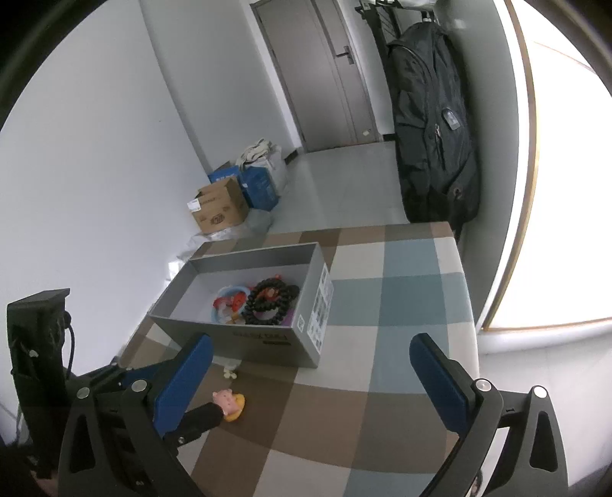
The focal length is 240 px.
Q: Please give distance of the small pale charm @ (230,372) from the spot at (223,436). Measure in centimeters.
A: 6.5cm
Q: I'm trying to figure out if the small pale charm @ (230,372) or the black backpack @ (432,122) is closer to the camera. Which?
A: the small pale charm
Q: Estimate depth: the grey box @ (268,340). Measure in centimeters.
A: 17.0cm
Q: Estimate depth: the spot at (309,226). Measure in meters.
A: 1.223m
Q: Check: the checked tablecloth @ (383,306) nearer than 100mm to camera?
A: nope
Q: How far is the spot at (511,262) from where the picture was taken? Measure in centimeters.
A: 28.2cm
